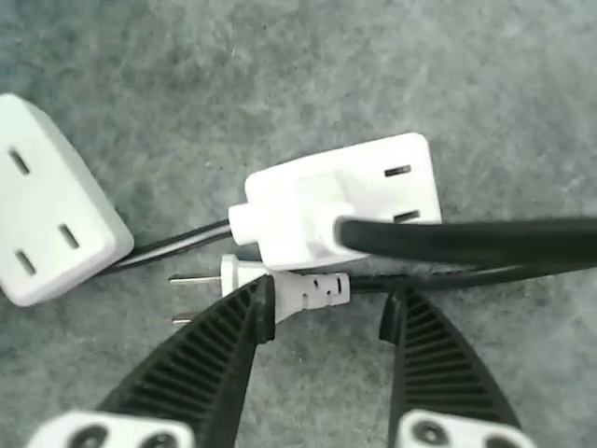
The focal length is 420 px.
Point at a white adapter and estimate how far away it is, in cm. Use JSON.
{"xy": [380, 179], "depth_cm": 10.7}
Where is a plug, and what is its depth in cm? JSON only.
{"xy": [312, 291], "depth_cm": 12.7}
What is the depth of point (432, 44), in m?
0.124
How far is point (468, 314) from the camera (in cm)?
13.4
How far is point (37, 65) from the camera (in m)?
0.119
